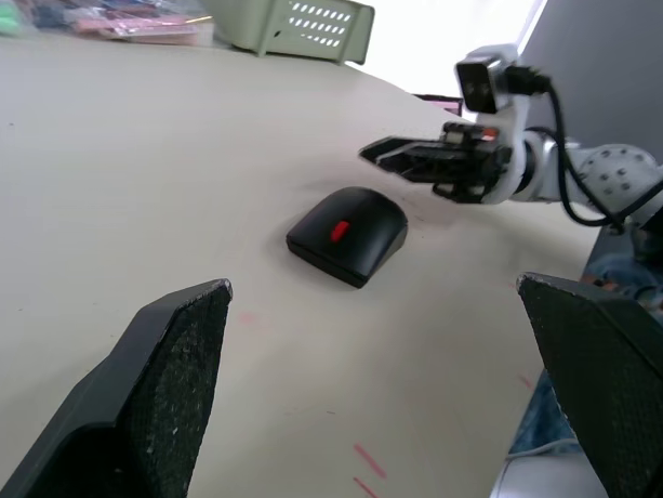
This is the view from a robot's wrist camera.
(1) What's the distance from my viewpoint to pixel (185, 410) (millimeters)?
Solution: About 74 millimeters.
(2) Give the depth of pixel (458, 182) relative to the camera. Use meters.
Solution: About 0.350 meters.
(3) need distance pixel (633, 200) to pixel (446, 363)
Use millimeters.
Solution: About 253 millimeters.
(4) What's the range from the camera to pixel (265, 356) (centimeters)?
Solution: About 18.7 centimeters.
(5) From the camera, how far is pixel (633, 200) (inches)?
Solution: About 13.7 inches.
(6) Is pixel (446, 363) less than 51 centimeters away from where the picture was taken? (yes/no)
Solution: Yes.
